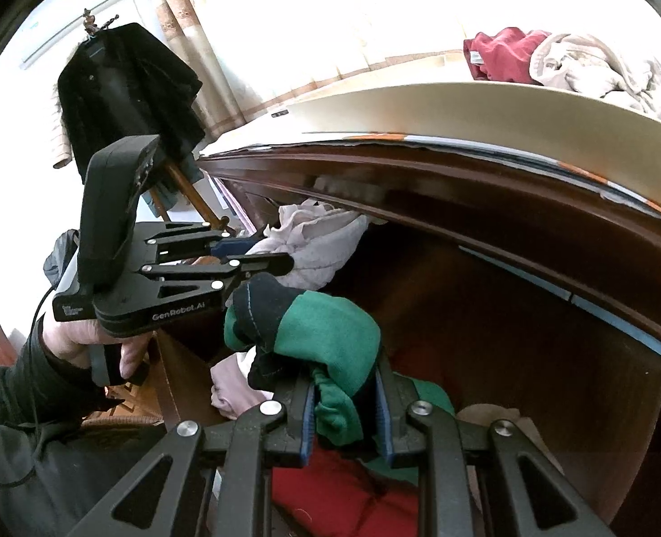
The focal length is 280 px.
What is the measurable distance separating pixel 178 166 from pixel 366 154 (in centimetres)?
126.3

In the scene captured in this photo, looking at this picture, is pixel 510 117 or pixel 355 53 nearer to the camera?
pixel 510 117

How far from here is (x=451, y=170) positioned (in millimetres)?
99

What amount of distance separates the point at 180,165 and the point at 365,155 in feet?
4.16

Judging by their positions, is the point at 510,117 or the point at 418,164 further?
the point at 418,164

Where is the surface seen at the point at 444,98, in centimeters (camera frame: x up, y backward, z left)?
(7.1, -9.1, -4.6)

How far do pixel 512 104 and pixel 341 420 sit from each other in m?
0.13

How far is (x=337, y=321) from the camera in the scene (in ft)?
0.30

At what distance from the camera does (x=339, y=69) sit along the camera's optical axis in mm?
668

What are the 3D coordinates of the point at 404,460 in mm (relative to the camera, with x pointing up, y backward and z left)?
(-52, -60, -20)

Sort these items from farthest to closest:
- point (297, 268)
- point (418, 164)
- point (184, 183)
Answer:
point (184, 183) → point (297, 268) → point (418, 164)

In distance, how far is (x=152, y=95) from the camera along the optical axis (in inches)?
31.02

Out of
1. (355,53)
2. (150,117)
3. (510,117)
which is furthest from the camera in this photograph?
(150,117)

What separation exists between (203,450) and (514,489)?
0.271 ft

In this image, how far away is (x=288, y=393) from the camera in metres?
0.08

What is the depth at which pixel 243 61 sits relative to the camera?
0.92 meters

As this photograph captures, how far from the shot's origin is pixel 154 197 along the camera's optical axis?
1.17 metres

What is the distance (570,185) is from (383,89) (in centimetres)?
9.2

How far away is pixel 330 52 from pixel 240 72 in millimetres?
630

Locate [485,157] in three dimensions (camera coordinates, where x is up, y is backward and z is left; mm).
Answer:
(44, -88, -59)

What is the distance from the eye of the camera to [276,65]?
0.81m

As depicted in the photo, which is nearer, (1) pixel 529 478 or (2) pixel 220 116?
(1) pixel 529 478

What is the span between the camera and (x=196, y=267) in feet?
0.49
